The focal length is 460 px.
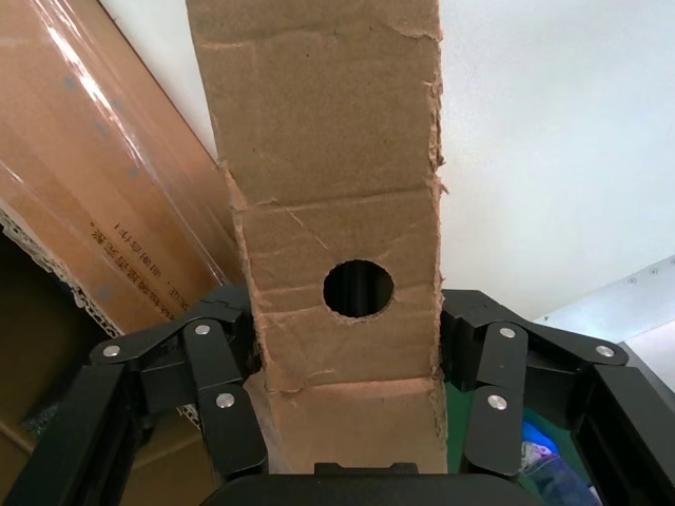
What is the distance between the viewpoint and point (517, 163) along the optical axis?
352 mm

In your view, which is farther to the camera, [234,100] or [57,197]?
[57,197]

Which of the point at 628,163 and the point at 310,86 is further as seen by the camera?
the point at 628,163

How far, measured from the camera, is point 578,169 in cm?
35.9

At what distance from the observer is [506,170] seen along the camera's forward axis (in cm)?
35.3

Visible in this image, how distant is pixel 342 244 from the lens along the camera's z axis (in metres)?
0.115

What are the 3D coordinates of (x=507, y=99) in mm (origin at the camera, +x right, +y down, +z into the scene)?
(117, -106, 327)

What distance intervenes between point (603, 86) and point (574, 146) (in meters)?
0.042

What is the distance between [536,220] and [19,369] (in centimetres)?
47.2

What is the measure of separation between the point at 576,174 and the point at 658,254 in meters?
0.117

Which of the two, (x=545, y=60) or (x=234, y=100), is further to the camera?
(x=545, y=60)

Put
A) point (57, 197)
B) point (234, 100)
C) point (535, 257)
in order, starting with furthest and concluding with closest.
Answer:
point (535, 257)
point (57, 197)
point (234, 100)

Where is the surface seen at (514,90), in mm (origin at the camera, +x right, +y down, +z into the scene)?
(120, -112, 324)

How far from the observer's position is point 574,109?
1.097 feet

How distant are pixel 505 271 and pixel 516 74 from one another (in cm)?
16.1

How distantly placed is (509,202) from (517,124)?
0.201 ft

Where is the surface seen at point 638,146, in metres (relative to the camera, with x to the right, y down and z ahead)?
(0.220, -0.079, 0.353)

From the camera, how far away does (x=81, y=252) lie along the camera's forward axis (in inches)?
7.08

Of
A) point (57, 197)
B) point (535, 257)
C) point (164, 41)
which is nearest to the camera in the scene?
point (57, 197)

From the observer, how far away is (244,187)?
109 millimetres

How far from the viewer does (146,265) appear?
8.46 inches

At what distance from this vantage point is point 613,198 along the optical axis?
374 millimetres

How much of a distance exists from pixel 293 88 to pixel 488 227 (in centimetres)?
30.6
